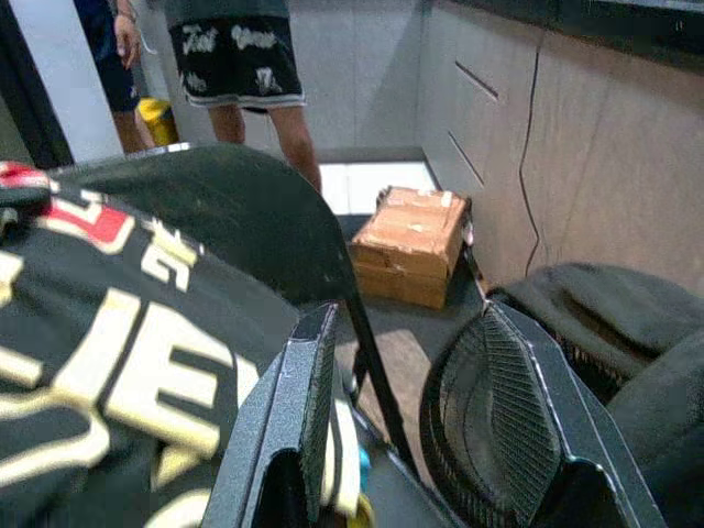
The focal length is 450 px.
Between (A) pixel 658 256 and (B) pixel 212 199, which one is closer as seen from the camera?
(B) pixel 212 199

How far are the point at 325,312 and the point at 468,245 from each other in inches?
50.92

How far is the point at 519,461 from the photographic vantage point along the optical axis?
0.081m

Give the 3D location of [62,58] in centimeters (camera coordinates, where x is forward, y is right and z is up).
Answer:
(87.0, -56.8, 39.4)

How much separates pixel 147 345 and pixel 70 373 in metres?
0.026

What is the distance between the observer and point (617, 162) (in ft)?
2.107

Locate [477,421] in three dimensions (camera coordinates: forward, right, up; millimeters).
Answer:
(489, 131, -171)

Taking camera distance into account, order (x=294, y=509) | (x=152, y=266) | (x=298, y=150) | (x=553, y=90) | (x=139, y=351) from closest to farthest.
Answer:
(x=294, y=509) → (x=139, y=351) → (x=152, y=266) → (x=553, y=90) → (x=298, y=150)

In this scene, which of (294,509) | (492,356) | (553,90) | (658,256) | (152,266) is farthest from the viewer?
(553,90)

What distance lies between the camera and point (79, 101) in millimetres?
913

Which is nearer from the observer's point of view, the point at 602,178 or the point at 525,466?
the point at 525,466

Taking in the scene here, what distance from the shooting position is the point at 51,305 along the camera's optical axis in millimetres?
141

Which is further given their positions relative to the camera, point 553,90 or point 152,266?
point 553,90

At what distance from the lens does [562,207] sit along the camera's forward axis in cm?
80.5

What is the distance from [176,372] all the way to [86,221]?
0.081m

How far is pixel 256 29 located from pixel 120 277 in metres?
1.041

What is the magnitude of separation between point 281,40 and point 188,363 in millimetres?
1086

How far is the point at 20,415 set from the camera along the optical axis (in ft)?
0.383

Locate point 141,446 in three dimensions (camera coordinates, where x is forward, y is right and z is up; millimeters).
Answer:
(133, -64, -54)

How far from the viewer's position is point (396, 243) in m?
1.202

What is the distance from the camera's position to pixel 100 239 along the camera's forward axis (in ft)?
0.594

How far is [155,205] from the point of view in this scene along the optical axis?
389 mm

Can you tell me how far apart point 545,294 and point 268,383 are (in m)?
0.423
